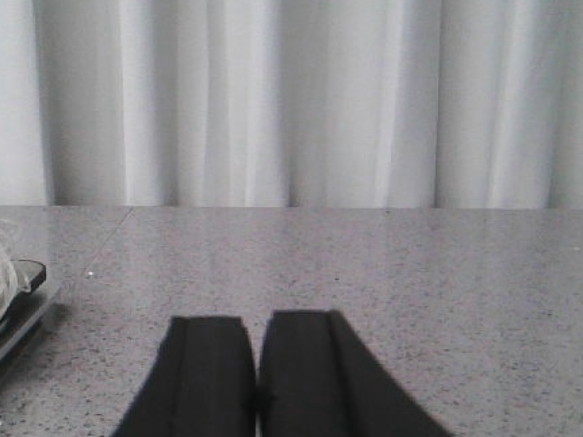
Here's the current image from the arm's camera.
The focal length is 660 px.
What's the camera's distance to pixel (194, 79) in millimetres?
725 mm
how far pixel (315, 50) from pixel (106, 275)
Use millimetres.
342 mm
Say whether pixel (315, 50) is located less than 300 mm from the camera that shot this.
Nope
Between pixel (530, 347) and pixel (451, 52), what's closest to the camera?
Pixel (530, 347)
